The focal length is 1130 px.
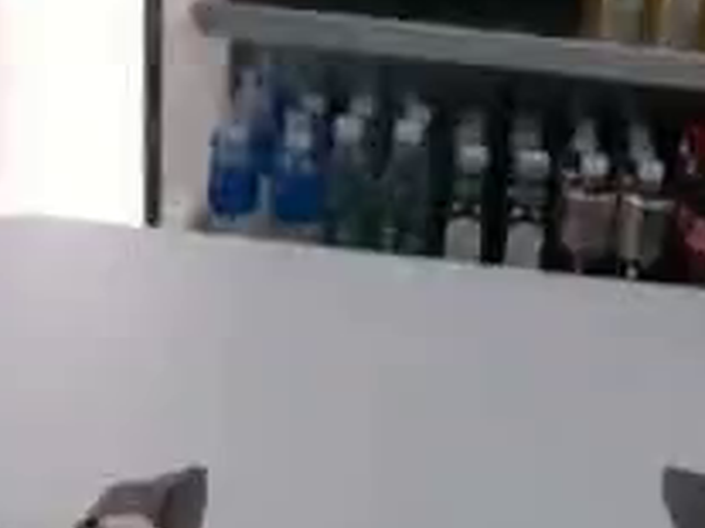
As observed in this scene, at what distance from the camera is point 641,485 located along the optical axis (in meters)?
0.412

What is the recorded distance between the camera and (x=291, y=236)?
1.405 m

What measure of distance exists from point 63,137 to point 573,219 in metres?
1.122

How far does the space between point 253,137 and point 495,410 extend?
0.985 m

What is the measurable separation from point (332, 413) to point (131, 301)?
0.121 meters

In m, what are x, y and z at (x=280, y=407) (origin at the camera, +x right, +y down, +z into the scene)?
(-0.028, 0.055, 0.444)

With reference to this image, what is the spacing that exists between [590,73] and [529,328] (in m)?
0.801

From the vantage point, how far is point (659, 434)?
44.5cm

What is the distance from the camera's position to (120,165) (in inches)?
83.36

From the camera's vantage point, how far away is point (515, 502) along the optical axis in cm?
39.8

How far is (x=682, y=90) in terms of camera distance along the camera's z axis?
1470 mm

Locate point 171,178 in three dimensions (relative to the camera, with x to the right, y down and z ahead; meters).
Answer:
(-0.237, -0.113, 1.481)

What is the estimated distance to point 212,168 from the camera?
4.493ft

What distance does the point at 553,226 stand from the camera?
4.538ft

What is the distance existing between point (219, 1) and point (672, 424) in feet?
3.140

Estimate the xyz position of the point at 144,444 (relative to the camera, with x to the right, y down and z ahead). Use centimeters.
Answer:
(-7.6, 6.5, 41.5)

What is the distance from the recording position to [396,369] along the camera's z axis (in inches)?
18.61

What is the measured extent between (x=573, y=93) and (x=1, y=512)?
125.8 cm
